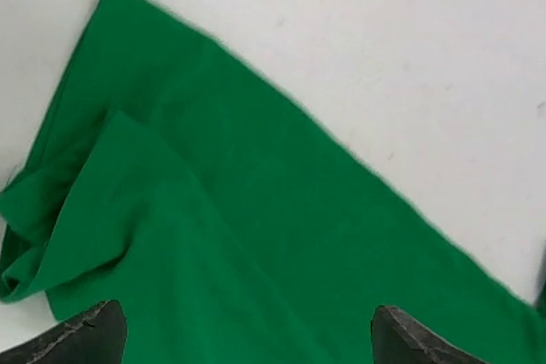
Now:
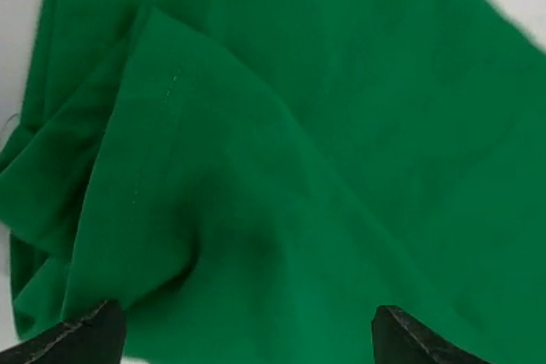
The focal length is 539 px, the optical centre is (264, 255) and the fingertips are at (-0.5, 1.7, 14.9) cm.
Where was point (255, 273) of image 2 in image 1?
[165, 277]
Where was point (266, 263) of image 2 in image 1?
[174, 272]
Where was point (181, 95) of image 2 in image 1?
[127, 160]
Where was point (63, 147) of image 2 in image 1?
[50, 183]
